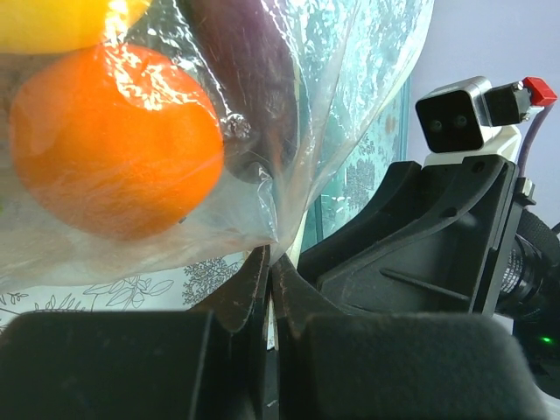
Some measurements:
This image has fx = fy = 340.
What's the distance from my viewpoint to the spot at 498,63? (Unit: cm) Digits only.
69.3
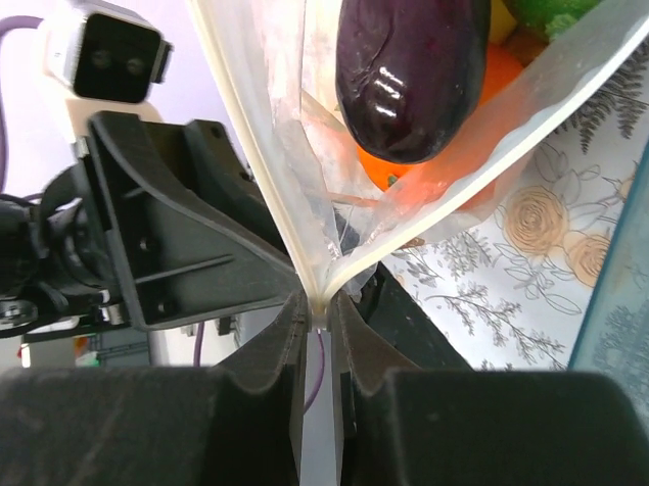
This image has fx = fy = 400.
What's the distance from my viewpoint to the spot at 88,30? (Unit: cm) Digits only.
18.5
